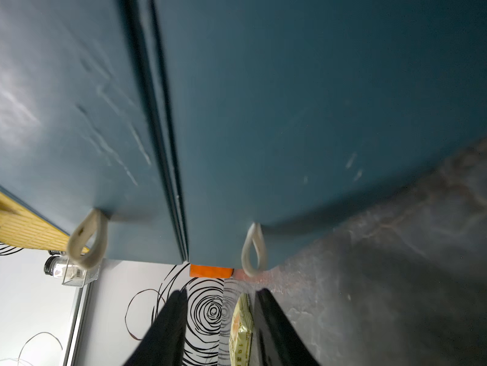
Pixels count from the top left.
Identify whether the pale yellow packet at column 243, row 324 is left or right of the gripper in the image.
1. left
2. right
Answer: 2. right
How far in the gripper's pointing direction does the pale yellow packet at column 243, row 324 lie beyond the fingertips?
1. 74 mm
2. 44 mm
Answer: 1. 74 mm
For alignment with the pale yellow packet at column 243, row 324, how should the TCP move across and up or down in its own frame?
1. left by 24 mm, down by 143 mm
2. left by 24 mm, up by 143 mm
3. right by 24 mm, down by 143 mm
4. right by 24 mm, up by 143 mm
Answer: 3. right by 24 mm, down by 143 mm
